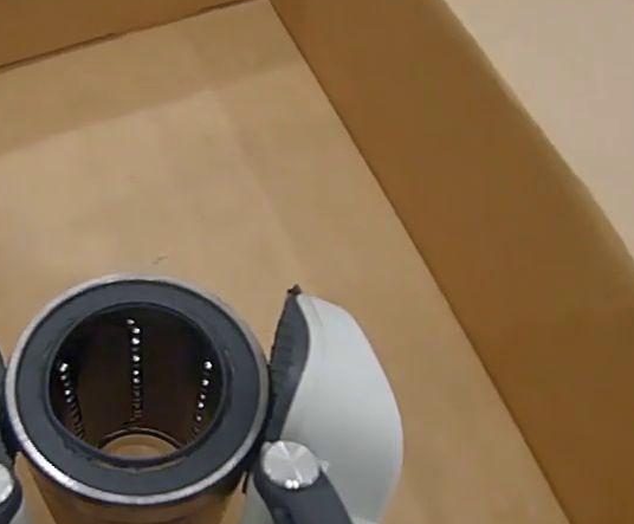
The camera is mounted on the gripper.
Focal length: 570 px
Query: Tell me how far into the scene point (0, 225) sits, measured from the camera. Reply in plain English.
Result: The camera is 0.191 m from point (0, 225).
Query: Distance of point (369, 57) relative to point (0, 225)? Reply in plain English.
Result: I get 0.148 m.
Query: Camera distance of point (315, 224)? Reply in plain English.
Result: Its depth is about 0.222 m.
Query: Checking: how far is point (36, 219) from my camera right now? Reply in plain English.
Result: It's about 0.196 m away.
